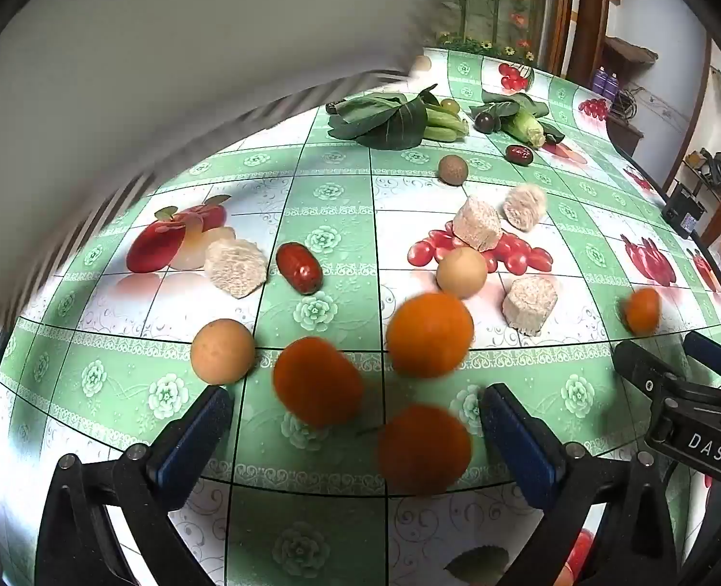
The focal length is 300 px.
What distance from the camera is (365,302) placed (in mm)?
140

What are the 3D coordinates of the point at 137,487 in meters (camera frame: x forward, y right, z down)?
(0.045, -0.055, 0.047)

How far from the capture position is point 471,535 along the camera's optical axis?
0.076 meters

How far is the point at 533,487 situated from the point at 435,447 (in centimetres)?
3.5

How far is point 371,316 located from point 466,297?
48mm

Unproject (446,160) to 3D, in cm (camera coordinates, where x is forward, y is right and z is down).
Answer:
(19.6, 6.3, -9.7)

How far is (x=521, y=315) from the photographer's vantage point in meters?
0.120

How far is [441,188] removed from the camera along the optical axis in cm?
20.2

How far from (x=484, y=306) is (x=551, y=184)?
0.588 ft

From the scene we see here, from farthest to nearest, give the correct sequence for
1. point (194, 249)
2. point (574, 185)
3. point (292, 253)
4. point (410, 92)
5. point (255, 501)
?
point (410, 92) → point (574, 185) → point (194, 249) → point (292, 253) → point (255, 501)

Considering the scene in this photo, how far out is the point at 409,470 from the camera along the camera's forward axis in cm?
8.1

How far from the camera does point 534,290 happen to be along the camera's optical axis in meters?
0.122

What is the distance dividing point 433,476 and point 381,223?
0.453ft

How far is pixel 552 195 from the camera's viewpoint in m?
0.210

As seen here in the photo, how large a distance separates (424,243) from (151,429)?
0.560 feet

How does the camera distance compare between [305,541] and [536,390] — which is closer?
[305,541]

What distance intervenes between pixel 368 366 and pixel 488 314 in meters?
0.065

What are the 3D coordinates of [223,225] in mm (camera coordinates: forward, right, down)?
(176, -89, -45)

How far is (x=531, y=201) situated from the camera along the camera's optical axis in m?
0.158

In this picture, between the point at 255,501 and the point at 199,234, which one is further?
the point at 199,234

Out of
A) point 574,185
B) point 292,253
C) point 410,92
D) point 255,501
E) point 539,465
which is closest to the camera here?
point 539,465

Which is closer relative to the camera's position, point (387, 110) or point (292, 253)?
point (292, 253)

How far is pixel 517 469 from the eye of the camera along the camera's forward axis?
0.072 meters
